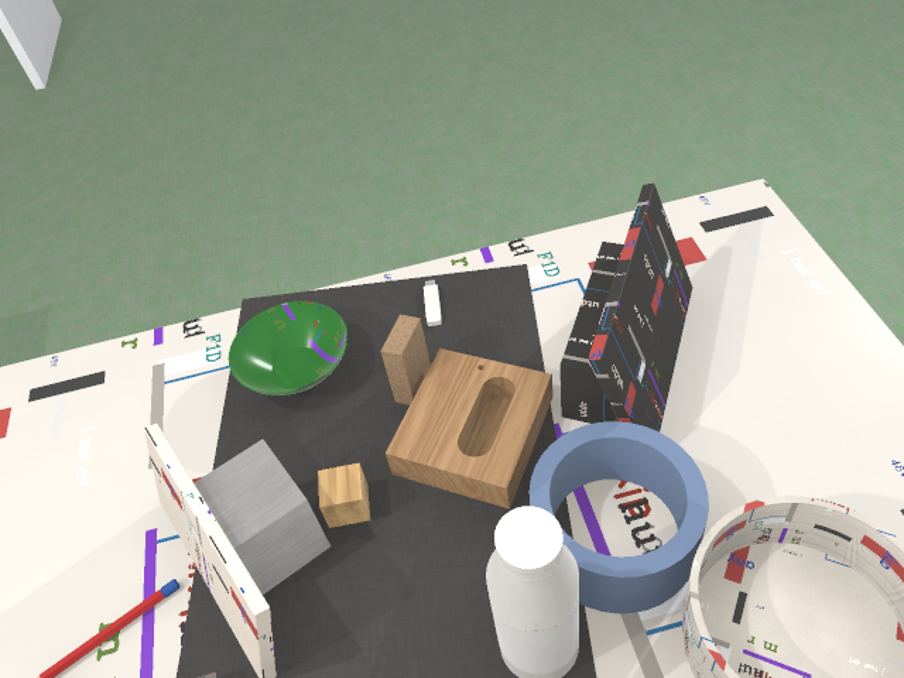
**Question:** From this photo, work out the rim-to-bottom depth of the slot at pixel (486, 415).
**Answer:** Roughly 0.9 in.

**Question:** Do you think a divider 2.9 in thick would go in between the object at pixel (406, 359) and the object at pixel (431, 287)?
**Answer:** No.

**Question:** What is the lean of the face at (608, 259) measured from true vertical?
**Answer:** Roughly 90°.

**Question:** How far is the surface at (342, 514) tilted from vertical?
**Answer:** Roughly 0°.

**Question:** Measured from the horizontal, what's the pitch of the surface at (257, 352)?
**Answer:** Roughly 45°.

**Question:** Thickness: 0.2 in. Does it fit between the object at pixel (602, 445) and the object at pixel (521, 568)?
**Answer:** Yes.

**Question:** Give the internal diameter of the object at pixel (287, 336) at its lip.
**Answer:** Roughly 3.4 in.

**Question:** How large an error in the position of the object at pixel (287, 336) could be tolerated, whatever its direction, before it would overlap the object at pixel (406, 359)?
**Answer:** Roughly 1.6 in.

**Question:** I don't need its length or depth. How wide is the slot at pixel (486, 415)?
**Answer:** Roughly 0.9 in.

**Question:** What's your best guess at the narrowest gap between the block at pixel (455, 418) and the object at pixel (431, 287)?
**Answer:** Roughly 1.8 in.

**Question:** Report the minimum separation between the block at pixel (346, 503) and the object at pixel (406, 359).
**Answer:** Roughly 2.7 in.

